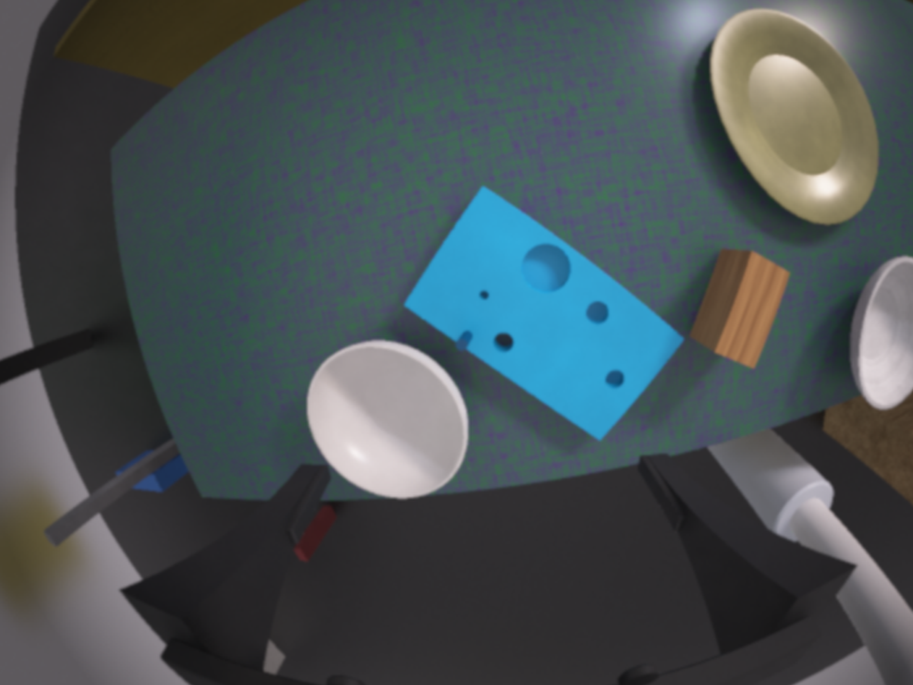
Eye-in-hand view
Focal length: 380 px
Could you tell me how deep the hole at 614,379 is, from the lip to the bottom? ~0.4in
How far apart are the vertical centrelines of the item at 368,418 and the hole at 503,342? ~4.3in
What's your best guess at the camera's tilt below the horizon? ~72°
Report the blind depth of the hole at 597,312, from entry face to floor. ~0.4in
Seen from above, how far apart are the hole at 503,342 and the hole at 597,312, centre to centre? ~2.9in
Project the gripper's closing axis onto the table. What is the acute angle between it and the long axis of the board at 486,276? ~36°
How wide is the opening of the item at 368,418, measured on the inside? ~5.1in
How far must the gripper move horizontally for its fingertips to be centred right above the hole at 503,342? ~0.4in
